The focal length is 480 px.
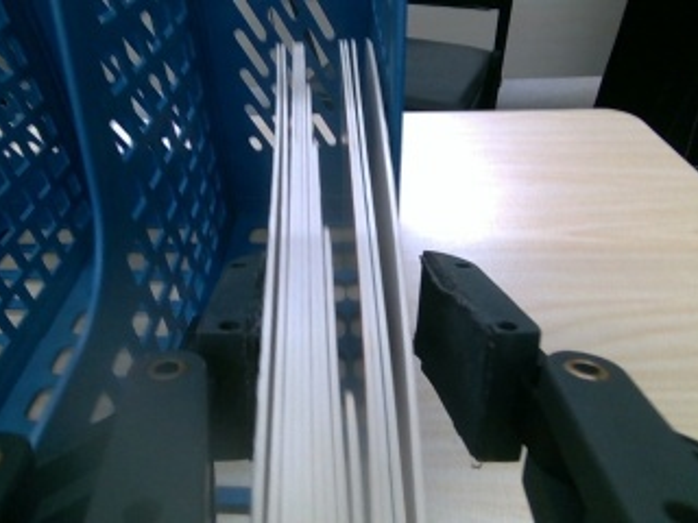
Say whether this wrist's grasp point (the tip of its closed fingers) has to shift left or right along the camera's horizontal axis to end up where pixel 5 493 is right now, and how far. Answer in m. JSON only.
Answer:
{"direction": "left", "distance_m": 0.035}

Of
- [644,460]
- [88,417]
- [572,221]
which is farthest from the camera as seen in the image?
[572,221]

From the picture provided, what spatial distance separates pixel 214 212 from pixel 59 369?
0.107 meters

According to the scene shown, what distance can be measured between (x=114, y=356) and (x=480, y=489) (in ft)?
0.461

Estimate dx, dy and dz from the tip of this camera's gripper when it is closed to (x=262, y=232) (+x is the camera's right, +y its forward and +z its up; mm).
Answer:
(-51, 173, 24)

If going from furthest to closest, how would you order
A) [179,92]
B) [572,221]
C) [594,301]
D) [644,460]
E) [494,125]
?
[494,125] > [572,221] > [594,301] > [179,92] > [644,460]

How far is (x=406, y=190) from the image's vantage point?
13.08 inches

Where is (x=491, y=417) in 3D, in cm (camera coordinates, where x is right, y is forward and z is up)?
(2.2, 7.7, -2.5)

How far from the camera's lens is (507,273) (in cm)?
27.2

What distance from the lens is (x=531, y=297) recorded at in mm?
258

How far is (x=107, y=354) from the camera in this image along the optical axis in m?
0.133

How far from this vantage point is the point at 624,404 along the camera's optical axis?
6.5 cm

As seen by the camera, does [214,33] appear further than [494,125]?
No

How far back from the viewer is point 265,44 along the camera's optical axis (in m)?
0.225

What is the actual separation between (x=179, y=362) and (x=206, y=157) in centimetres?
17.9

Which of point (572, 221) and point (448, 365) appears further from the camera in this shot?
point (572, 221)

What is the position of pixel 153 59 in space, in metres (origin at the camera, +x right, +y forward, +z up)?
(-0.070, 0.163, 0.072)

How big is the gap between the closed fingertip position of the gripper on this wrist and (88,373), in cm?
7.3

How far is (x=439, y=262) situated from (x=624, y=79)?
1.242m

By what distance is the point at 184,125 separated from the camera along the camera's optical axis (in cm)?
19.6

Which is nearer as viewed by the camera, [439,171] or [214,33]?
[214,33]

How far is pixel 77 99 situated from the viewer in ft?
0.371

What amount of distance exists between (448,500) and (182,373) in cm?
14.8

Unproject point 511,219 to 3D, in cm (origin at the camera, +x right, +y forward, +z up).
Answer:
(10.1, 30.9, 2.7)

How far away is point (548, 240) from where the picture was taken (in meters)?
0.294

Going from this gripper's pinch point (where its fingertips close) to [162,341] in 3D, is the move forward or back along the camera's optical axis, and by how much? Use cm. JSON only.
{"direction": "forward", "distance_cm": 6.5}

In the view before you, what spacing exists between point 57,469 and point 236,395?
26 millimetres
